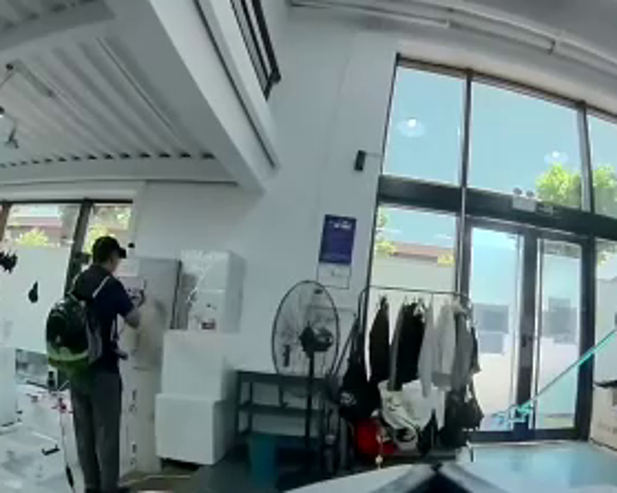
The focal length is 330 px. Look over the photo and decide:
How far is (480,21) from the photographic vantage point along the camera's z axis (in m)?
3.173

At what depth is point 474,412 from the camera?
7.537 feet

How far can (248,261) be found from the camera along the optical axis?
3.150 metres

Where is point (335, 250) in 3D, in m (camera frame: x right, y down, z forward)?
(0.232, 0.037, 3.051)

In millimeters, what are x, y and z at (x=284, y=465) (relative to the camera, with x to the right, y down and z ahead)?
(-279, 1586, 2232)

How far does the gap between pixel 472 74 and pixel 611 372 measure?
4.021 metres

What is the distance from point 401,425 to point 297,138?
284.2 cm

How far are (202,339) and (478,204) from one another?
9.456ft

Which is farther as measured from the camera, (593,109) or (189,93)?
(593,109)

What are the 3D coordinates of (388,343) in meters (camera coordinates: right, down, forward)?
(0.621, 0.794, 2.599)

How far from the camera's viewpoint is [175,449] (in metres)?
2.382

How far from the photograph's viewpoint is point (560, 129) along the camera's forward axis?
333.7 cm

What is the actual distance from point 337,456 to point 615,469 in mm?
2384

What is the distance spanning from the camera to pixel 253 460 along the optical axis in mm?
2206

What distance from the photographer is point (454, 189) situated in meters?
3.282

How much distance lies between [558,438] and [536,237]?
7.521ft

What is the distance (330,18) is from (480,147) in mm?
2372

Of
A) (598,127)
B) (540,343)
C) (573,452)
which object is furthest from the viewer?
(598,127)

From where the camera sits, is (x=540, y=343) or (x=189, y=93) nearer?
(x=189, y=93)

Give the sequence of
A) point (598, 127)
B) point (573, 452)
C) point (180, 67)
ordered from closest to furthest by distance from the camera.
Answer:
point (180, 67) → point (573, 452) → point (598, 127)

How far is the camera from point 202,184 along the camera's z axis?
3439mm

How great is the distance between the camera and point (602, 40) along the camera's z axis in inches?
117.05

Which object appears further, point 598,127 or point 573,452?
point 598,127
